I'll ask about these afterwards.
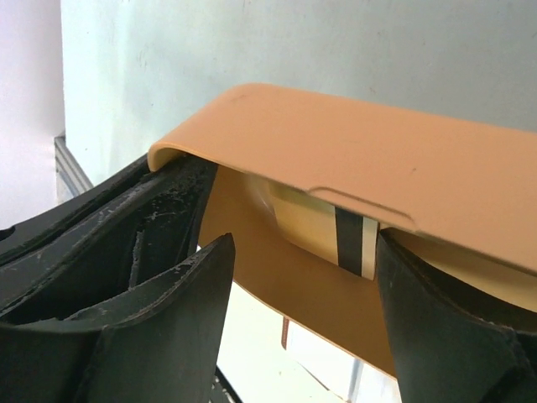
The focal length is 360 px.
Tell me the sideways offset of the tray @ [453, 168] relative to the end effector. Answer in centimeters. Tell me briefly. It's 3.8 cm right.
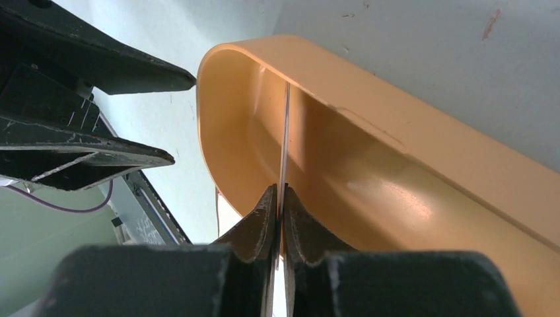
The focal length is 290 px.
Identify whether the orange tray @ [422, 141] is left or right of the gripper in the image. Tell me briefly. I'd say right.
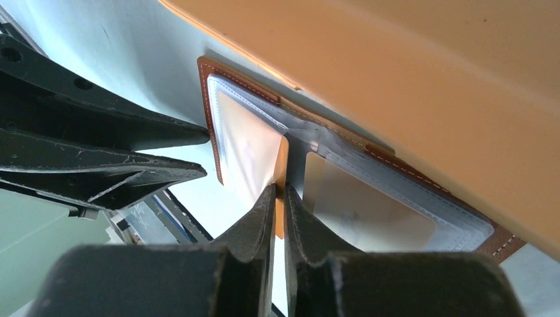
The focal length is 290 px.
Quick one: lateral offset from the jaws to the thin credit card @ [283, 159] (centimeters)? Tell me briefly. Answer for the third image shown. For the thin credit card @ [283, 159]: 0.2 cm right.
